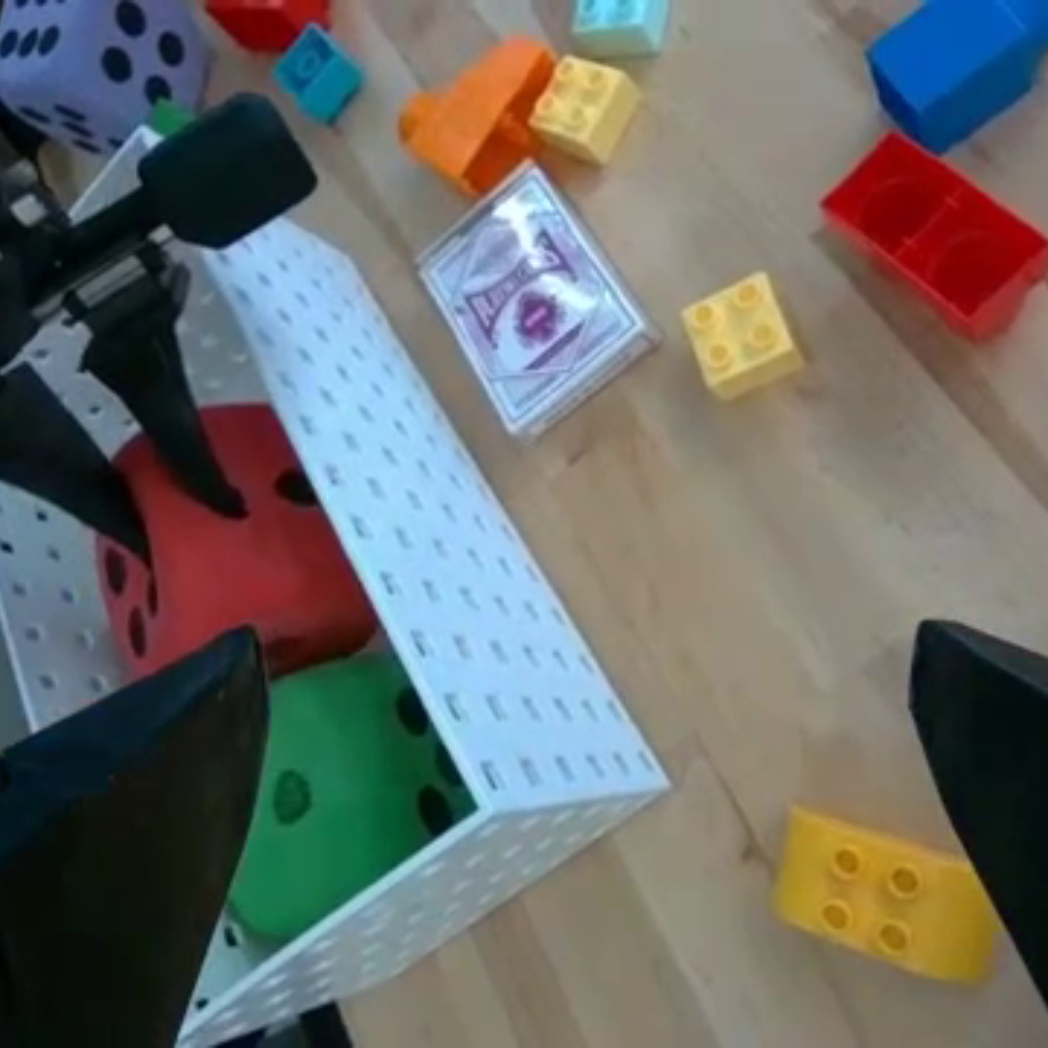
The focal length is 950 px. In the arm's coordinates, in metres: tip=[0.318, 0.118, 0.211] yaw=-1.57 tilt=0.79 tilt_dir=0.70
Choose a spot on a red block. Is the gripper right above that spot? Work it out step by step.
Red block: at (918, 216)
Going straight down, the gripper lands at: (952, 709)
Error right in the image ≈ 0.009 m (measured parallel to the ground, though from here the point appears left of the landing spot)
Error up in the image ≈ 0.145 m
Image right, in the arm's axes = (cos(yaw), sin(yaw)) = (cos(-1.57), sin(-1.57)) = (0.001, -1.000)
Image up, in the arm's axes = (-sin(yaw), cos(yaw)) = (1.000, 0.001)
Move = error right × image right + error up × image up = 0.009 × (0.001, -1.000) + 0.145 × (1.000, 0.001) = (0.145, -0.009) m
Goal = tip + move = (0.318, 0.118) + (0.145, -0.009) = (0.463, 0.109) m
Length of the move = √(0.145² + (-0.009)²) = 0.145 m
Lined up (within 0.02 m)? 0.145 ≥ 0.02, so no
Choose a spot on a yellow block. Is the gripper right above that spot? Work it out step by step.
Yellow block: at (871, 892)
Going straight down, the gripper lands at: (952, 709)
Error right in the image ≈ -0.023 m
Error up in the image ≈ -0.052 m
Image right, in the arm's axes = (cos(yaw), sin(yaw)) = (cos(-1.57), sin(-1.57)) = (0.001, -1.000)
Image up, in the arm's axes = (-sin(yaw), cos(yaw)) = (1.000, 0.001)
Move = error right × image right + error up × image up = -0.023 × (0.001, -1.000) + (-0.052) × (1.000, 0.001) = (-0.052, 0.023) m
Goal = tip + move = (0.318, 0.118) + (-0.052, 0.023) = (0.266, 0.141) m
Length of the move = √((-0.052)² + 0.023²) = 0.057 m
Lined up (within 0.02 m)? 0.057 ≥ 0.02, so no
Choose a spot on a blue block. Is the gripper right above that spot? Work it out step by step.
Blue block: at (315, 71)
Going straight down, the gripper lands at: (952, 709)
Error right in the image ≈ -0.250 m
Error up in the image ≈ 0.302 m
Image right, in the arm's axes = (cos(yaw), sin(yaw)) = (cos(-1.57), sin(-1.57)) = (0.001, -1.000)
Image up, in the arm's axes = (-sin(yaw), cos(yaw)) = (1.000, 0.001)
Move = error right × image right + error up × image up = -0.250 × (0.001, -1.000) + 0.302 × (1.000, 0.001) = (0.302, 0.250) m
Goal = tip + move = (0.318, 0.118) + (0.302, 0.250) = (0.620, 0.368) m
Length of the move = √(0.302² + 0.250²) = 0.392 m
Lined up (within 0.02 m)? 0.392 ≥ 0.02, so no
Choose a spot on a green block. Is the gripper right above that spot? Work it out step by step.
Green block: at (362, 796)
Going straight down, the gripper lands at: (952, 709)
Error right in the image ≈ -0.157 m
Error up in the image ≈ -0.026 m
Image right, in the arm's axes = (cos(yaw), sin(yaw)) = (cos(-1.57), sin(-1.57)) = (0.001, -1.000)
Image up, in the arm's axes = (-sin(yaw), cos(yaw)) = (1.000, 0.001)
Move = error right × image right + error up × image up = -0.157 × (0.001, -1.000) + (-0.026) × (1.000, 0.001) = (-0.026, 0.157) m
Goal = tip + move = (0.318, 0.118) + (-0.026, 0.157) = (0.292, 0.275) m
Length of the move = √((-0.026)² + 0.157²) = 0.159 m
Lined up (within 0.02 m)? 0.159 ≥ 0.02, so no
